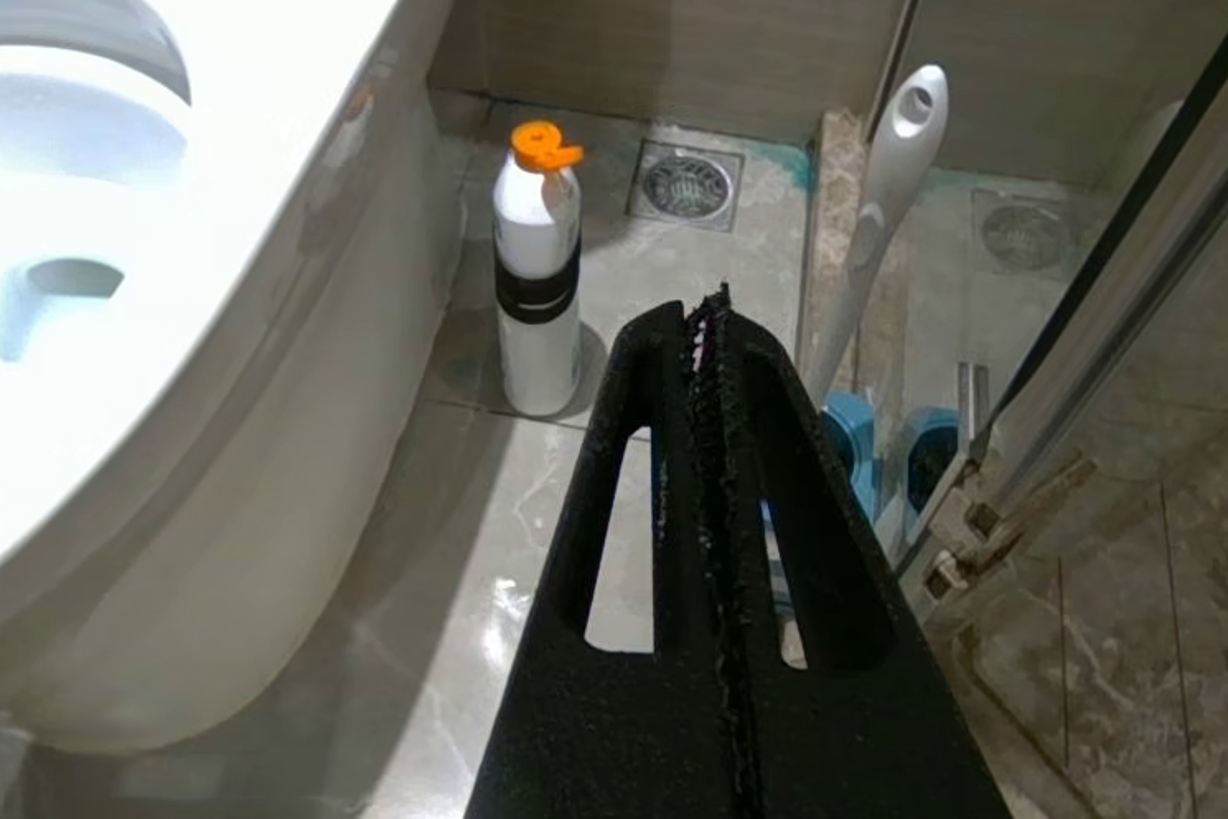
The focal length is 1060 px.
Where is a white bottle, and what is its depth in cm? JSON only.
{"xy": [536, 274], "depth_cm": 67.8}
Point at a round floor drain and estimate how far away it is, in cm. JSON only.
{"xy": [693, 182], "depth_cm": 94.4}
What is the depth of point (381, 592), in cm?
73.7
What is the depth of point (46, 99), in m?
0.562
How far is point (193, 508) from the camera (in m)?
0.501
